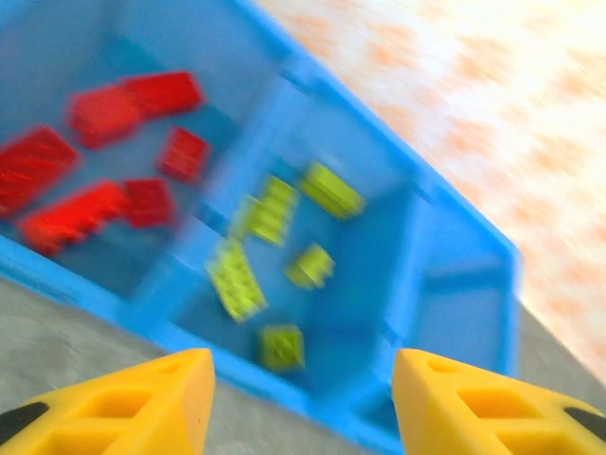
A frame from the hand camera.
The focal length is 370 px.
> If the gripper needs to retreat from the red square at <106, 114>, does it go left or right from the camera's viewpoint?
right
> Would nudging the camera leftward bring the red square closer to the middle of the view?
yes
> Which vertical line of a 3x3 composition grid lies closer to the red lego at <150, 208>: left or right?
left
> Should a stitched panorama frame go on the right or left edge to reveal more space on the red lego at <150, 208>'s side of the gripper?
left
